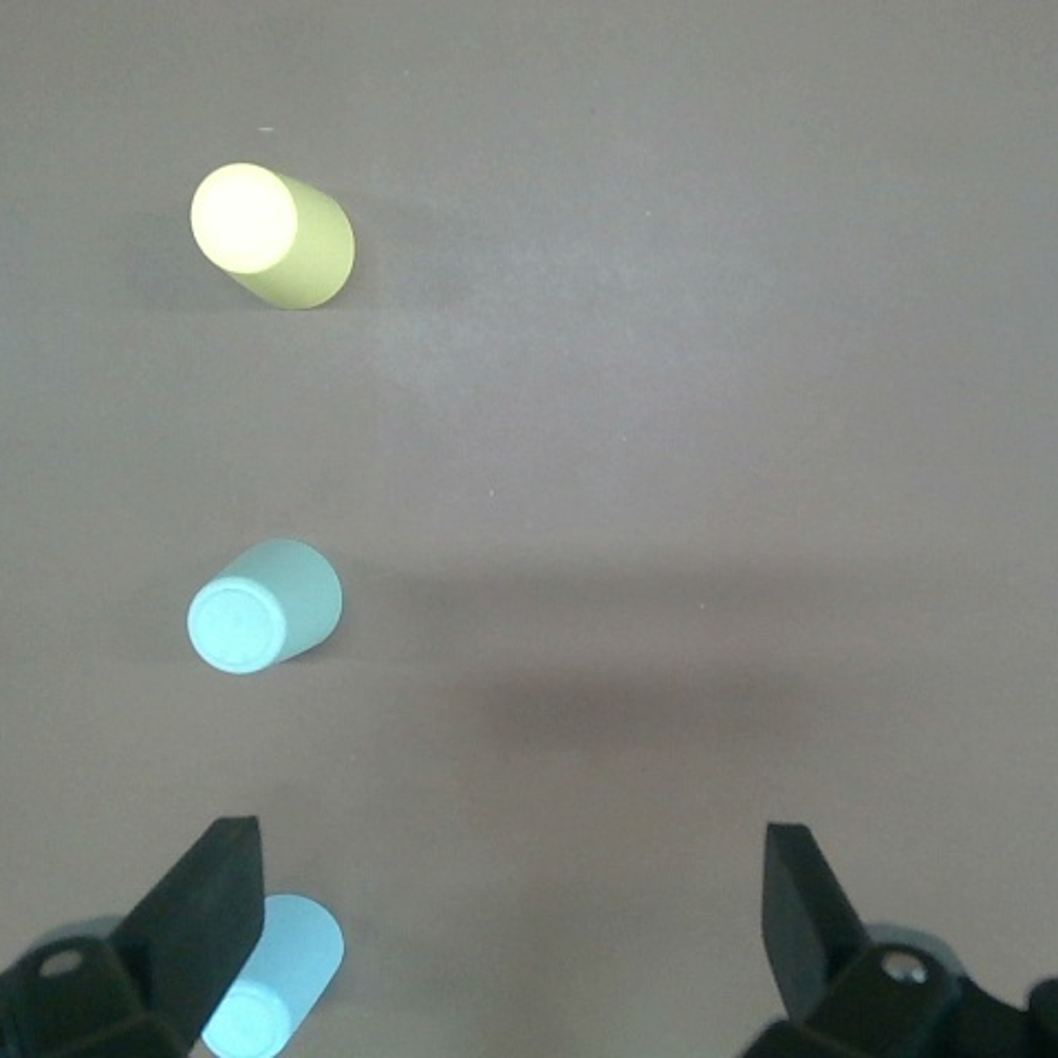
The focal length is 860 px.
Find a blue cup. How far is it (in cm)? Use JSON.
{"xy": [272, 605], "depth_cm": 47.8}
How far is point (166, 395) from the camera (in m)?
0.544
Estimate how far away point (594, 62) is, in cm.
51.3
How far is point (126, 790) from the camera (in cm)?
58.1
